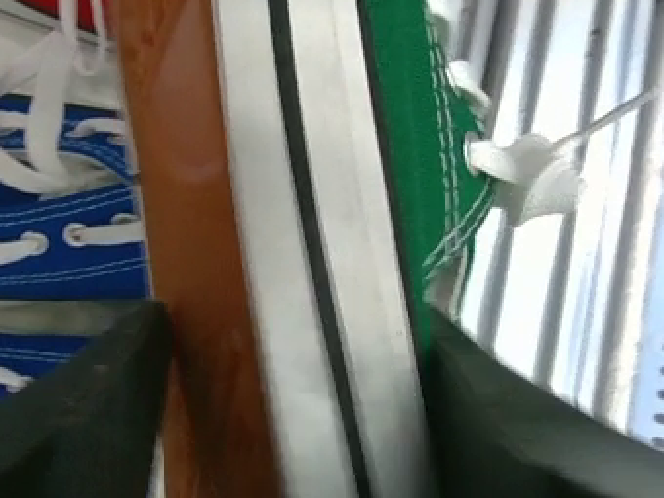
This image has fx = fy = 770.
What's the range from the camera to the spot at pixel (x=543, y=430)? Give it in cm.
Roughly 8.7 cm.
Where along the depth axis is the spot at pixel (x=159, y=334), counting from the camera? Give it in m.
The depth is 0.128 m.
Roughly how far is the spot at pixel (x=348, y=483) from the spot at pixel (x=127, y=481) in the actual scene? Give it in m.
That's roughly 0.030 m.
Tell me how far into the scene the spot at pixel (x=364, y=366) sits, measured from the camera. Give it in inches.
Roughly 4.1 in from the viewpoint.
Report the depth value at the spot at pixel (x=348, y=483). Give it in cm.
10.0 cm from the camera.
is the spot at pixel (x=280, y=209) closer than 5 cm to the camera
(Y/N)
N
